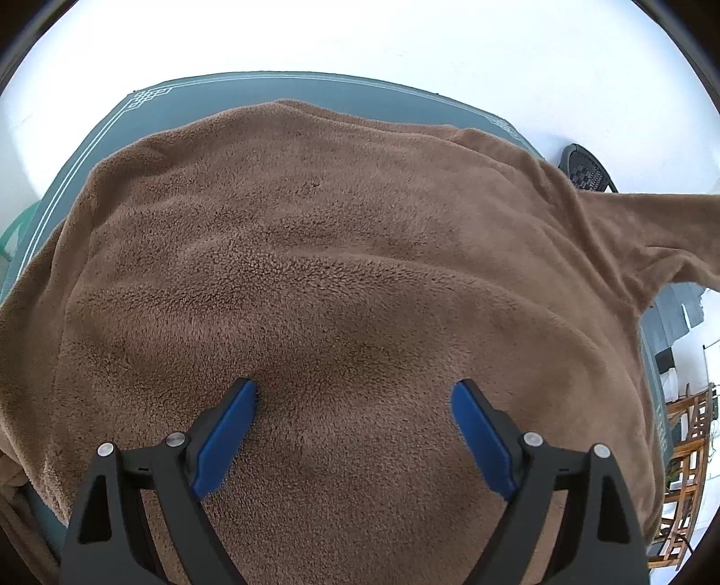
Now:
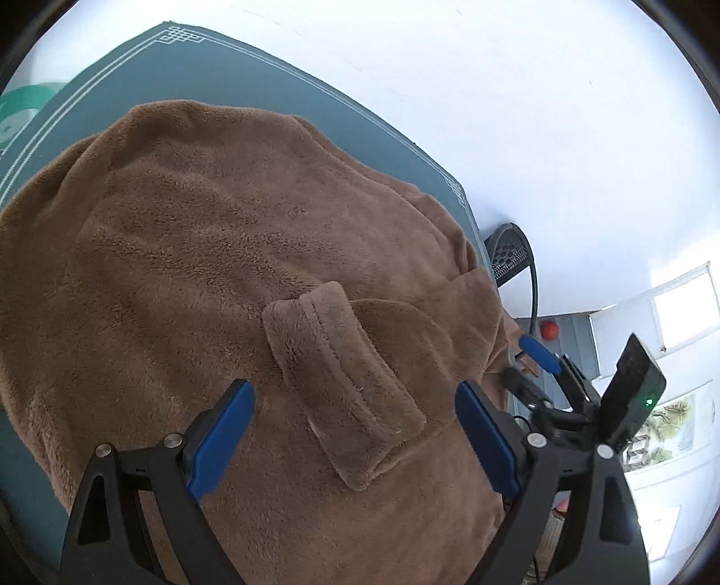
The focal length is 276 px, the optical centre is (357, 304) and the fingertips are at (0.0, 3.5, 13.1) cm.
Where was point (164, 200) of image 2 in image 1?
[144, 235]
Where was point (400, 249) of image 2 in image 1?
[461, 194]
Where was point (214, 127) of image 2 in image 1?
[185, 145]
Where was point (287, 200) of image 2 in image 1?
[292, 180]
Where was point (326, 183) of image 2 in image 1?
[339, 149]
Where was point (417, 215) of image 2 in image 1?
[467, 153]
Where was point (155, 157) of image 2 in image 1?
[133, 200]
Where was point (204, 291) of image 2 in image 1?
[191, 314]
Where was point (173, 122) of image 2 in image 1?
[138, 161]
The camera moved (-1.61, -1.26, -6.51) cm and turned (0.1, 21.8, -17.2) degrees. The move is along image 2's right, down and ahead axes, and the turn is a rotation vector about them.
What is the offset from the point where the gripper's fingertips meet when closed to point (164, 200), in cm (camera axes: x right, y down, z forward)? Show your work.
In image 1: (144, 235)
Lens distortion: too large to triangulate
Depth by eye: about 13.1 cm
Right of the camera: about -12.0 cm
Down from the camera: about -6.5 cm
Offset = (right, down, depth) - fingertips = (-12.0, -6.5, 13.1) - (0.0, 3.5, 13.1) = (-12.0, -10.0, 0.0) cm
Would the fingertips close on that exact spot? no
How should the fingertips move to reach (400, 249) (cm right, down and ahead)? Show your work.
In image 1: (461, 194)
Lens distortion: too large to triangulate
Depth by eye: about 27.2 cm
Right of the camera = (x - centre x) * depth / focal length = (400 - 357) * 27.2 / 276 = 4.2 cm
Down from the camera = (y - centre y) * depth / focal length = (249 - 304) * 27.2 / 276 = -5.4 cm
Offset = (right, down, depth) - fingertips = (4.2, -5.4, 27.2) - (0.0, 3.5, 13.1) = (4.2, -8.9, 14.1) cm
Would the fingertips close on that exact spot? no
